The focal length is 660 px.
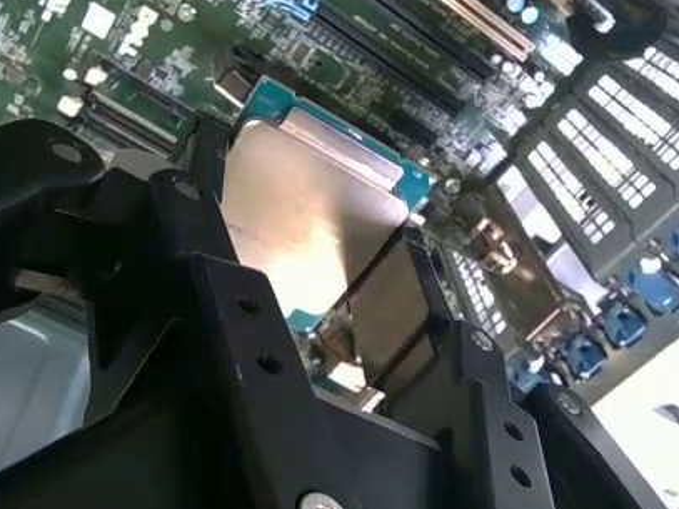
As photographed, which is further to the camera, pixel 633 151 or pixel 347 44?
pixel 347 44

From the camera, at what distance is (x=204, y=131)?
13.5 centimetres

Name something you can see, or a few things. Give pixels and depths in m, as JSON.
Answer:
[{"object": "cpu", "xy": [307, 202], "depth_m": 0.144}]

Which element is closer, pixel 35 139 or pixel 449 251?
pixel 35 139

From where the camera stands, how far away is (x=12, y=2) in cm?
28.8

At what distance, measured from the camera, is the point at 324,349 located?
407 mm

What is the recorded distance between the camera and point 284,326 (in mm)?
87

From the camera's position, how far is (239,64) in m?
0.256

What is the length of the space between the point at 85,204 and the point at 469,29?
9.97 inches

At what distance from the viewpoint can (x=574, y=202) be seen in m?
0.297

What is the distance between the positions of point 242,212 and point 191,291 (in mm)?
58

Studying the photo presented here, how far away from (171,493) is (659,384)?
21.7cm

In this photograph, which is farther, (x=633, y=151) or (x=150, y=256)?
(x=633, y=151)

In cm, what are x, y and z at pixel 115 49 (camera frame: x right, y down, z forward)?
(-10.7, -9.9, 30.5)

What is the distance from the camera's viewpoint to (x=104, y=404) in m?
0.095

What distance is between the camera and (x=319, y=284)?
15.4cm

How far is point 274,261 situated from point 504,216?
211 mm

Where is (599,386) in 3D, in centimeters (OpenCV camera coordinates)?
(9.7, 4.9, 25.8)
